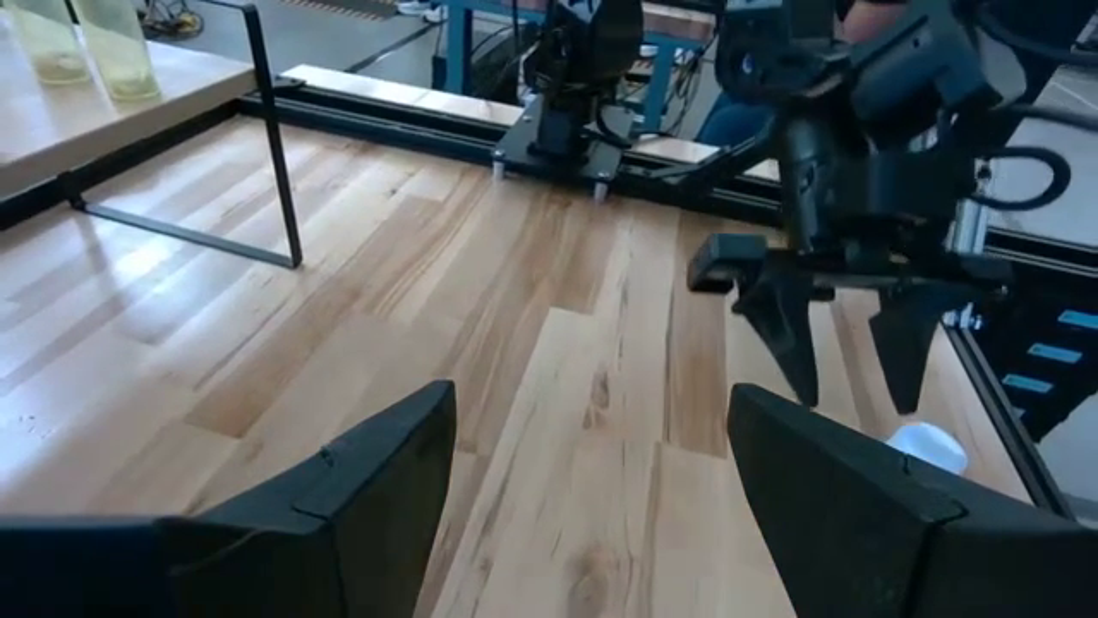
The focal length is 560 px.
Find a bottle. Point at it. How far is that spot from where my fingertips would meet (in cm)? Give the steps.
Where the fingertips would meet: at (604, 411), depth ≈ 11.0 cm
Bottle: at (112, 33), depth ≈ 26.1 cm
Forward = object depth − fingertip depth = 26.1 − 11.0 = 15.1 cm
Right of the fingertips ≈ -22.0 cm
Down from the fingertips ≈ -15.2 cm
Straight-line distance = √(forward² + right² + down²) = √(15.1² + (-22.0)² + (-15.2)²) = 30.7 cm
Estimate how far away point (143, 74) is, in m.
0.276
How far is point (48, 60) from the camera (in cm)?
27.7
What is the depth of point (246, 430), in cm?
30.8
